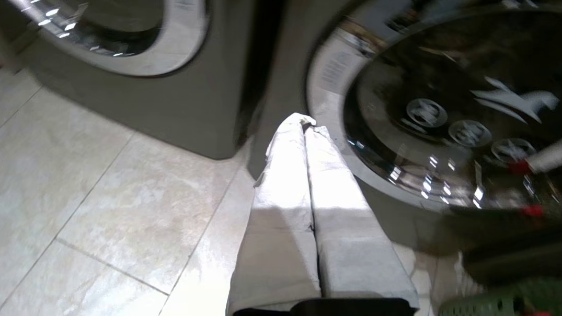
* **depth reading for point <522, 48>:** 0.42 m
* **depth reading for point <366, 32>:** 0.47 m
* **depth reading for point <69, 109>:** 1.08 m
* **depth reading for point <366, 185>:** 0.79 m
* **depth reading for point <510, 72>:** 0.45 m
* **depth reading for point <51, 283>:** 0.85 m
